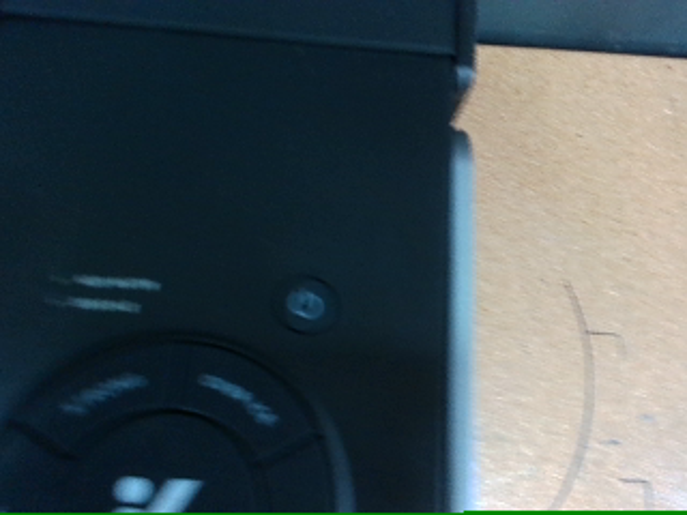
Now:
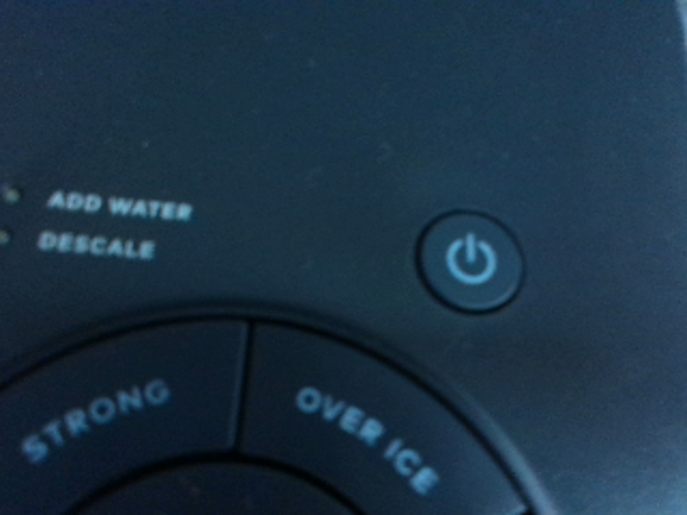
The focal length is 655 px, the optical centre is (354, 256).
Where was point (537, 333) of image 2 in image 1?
[341, 344]
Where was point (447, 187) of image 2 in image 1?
[297, 263]
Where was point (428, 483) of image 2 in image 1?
[274, 421]
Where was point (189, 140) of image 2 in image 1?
[153, 241]
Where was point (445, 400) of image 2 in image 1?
[287, 381]
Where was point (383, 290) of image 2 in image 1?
[258, 323]
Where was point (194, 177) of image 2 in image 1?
[155, 262]
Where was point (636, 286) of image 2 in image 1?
[399, 316]
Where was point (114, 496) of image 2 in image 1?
[117, 431]
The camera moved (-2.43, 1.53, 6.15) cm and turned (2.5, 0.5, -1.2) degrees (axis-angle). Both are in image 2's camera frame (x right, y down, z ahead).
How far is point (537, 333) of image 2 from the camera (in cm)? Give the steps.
Same point in image 1: (341, 344)
Lens distortion: small
With the camera's turn undone = (341, 344) rotated by (-2.5, -0.5, 1.2) degrees = (333, 373)
Shift in x = 333 - 537 = -204 px
Pixels from centre = 333 - 354 = -21 px
Depth = (focal length * move right - pixels from centre * move ahead) / shift = (655 * (-2.43) - (-21) * 6.15) / (-204) = (-1591.65 - (-129.15)) / (-204) = -1462.5 / (-204) = 7.2 cm
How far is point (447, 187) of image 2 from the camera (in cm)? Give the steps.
Same point in image 1: (297, 263)
Lens distortion: small
With the camera's turn undone = (297, 263) rotated by (-2.5, -0.5, 1.2) degrees = (291, 290)
Shift in x = 291 - 447 = -156 px
Pixels from centre = 291 - 354 = -63 px
Depth = (focal length * move right - pixels from centre * move ahead) / shift = (655 * (-2.43) - (-63) * 6.15) / (-156) = (-1591.65 - (-387.45)) / (-156) = -1204.2 / (-156) = 7.7 cm
